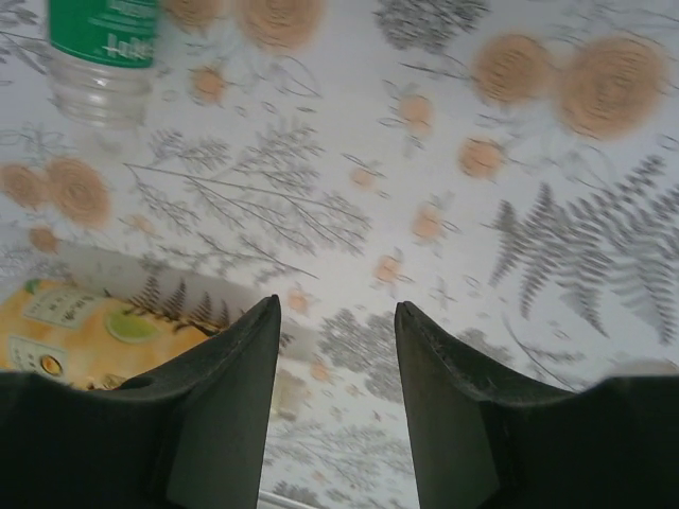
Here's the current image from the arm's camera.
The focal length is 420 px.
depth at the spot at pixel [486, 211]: 0.209 m
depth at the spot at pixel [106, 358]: 0.242 m
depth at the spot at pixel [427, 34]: 0.178 m
